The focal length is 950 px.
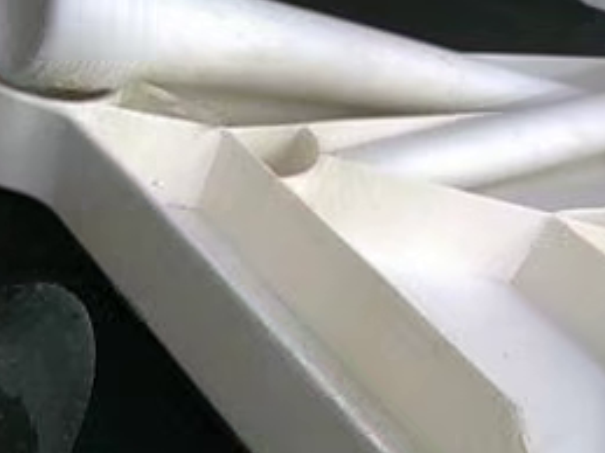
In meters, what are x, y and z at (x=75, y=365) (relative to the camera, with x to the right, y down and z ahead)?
(-0.023, 0.014, 0.096)

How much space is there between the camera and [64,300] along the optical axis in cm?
9.7

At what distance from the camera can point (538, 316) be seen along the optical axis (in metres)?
0.330

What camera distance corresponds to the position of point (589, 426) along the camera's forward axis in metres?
0.283

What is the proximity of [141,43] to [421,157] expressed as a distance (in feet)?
0.365

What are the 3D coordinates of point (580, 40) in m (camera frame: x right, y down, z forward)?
(0.231, -0.153, 0.783)

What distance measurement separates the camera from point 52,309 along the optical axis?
0.306 ft

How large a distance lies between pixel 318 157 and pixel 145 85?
59mm

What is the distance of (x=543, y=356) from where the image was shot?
0.308m

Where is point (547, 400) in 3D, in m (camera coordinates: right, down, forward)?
(0.075, 0.053, 0.287)

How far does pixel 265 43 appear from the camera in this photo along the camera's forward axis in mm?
311

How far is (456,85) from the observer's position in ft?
1.267

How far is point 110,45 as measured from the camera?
27.4 cm

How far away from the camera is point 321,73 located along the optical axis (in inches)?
13.10

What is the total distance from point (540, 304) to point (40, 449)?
0.272 meters
